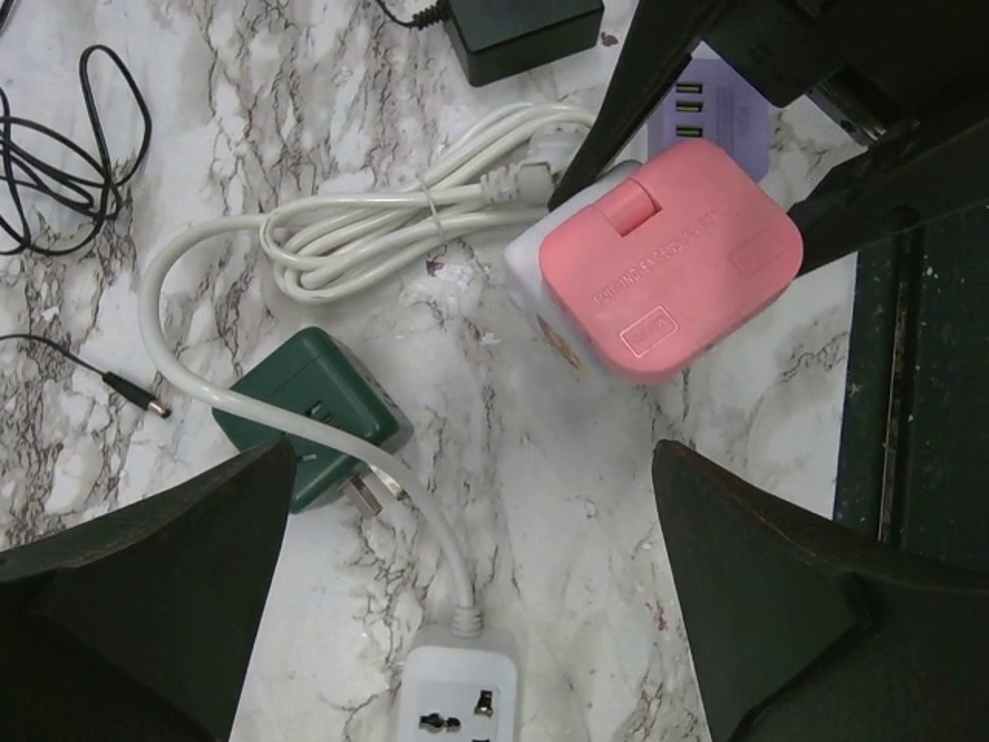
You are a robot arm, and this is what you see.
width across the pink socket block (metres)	0.07
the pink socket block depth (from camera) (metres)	0.18
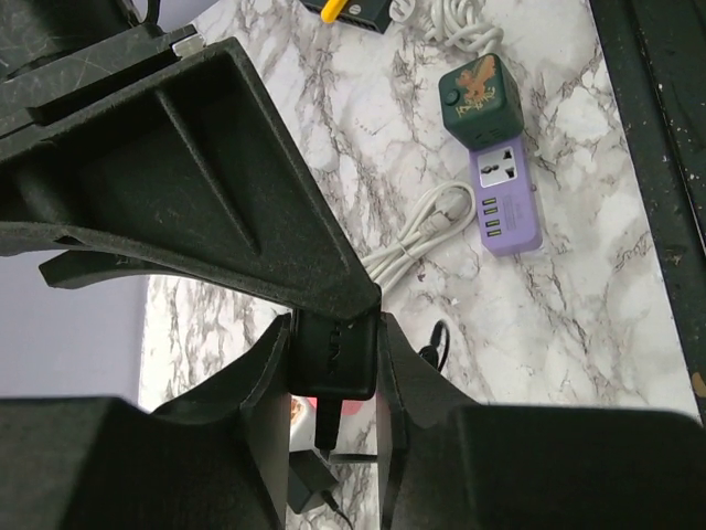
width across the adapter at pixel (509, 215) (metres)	0.05
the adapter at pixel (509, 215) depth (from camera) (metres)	0.39
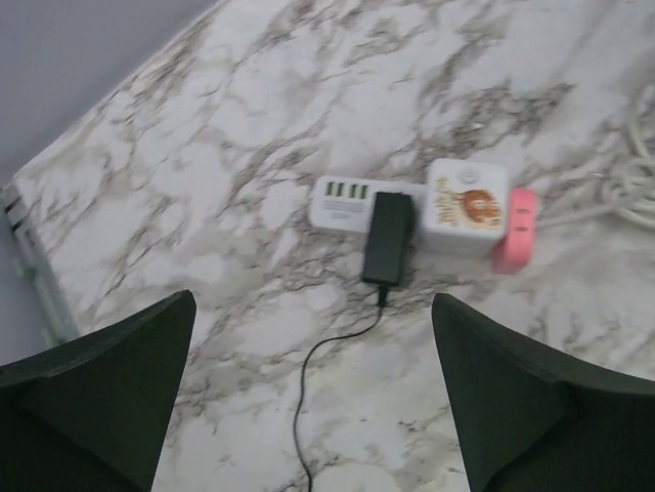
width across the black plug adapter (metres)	0.03
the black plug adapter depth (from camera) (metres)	0.30
